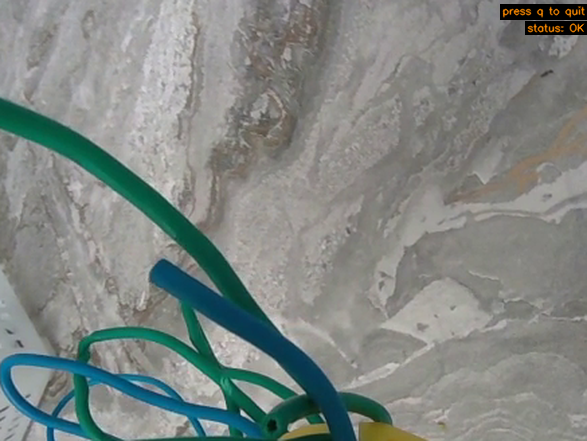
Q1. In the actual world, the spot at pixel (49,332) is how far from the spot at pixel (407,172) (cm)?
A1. I'd say 26 cm.

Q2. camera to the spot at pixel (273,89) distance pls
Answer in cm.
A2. Around 21 cm.

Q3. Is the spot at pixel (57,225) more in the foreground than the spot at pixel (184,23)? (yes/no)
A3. no

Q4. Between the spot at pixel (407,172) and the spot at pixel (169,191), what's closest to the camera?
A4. Going with the spot at pixel (407,172).

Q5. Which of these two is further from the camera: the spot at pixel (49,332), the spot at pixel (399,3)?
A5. The spot at pixel (49,332) is the more distant one.

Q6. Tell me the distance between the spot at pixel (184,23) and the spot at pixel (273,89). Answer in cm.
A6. ~6 cm

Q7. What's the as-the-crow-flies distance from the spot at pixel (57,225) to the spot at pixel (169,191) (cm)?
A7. approx 11 cm

